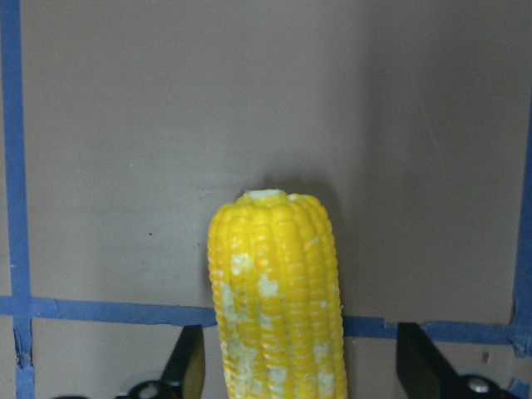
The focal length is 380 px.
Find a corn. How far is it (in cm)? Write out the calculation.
Pixel: (272, 253)
Endpoints: (215, 301), (338, 291)
Size in pixels = √((338 - 215)² + (301 - 291)²) = 123 px
Physical size ≈ 4.7 cm
Depth = focal length · physical size / size in pixels = 380 · 4.7 / 123 = 14.5 cm
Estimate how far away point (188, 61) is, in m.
0.17
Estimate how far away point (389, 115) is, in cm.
16.9
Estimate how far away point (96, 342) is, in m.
0.19
